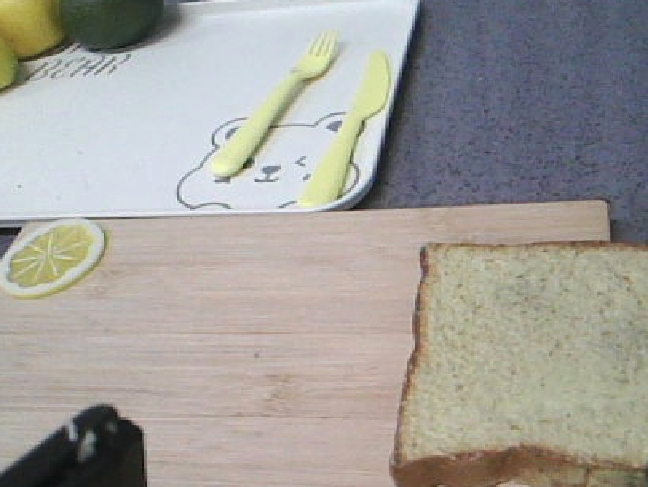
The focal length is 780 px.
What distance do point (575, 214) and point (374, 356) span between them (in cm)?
12.3

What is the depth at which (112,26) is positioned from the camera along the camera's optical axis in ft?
2.03

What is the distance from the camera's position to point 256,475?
0.31 meters

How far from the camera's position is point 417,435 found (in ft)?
0.95

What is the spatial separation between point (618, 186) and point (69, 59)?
0.45 m

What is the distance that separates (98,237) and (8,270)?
0.05m

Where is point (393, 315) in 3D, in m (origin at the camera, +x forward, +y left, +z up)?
(0.357, -0.032, -0.033)

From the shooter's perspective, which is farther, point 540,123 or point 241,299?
point 540,123

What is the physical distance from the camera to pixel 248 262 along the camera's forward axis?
0.40 m

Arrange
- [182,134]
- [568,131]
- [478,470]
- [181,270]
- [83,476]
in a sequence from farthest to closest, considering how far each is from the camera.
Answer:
[182,134]
[568,131]
[181,270]
[478,470]
[83,476]

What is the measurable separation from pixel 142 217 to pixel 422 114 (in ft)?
0.59

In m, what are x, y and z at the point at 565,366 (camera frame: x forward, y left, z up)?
(0.297, -0.093, -0.047)

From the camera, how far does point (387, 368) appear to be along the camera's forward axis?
337mm

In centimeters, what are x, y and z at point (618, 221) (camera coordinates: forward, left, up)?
(38.8, -14.8, 1.1)

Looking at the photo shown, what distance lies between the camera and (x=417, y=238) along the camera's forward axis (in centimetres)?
38.7

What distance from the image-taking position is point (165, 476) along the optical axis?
32.2 cm

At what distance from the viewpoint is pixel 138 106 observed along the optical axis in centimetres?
56.9

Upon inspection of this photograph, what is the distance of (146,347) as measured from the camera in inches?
14.79

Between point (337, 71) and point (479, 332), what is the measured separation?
278mm

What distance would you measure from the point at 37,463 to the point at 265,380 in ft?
0.82

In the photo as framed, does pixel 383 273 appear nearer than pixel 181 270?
Yes

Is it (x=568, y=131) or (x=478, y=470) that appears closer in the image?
(x=478, y=470)

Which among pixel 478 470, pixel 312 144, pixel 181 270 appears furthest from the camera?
pixel 312 144
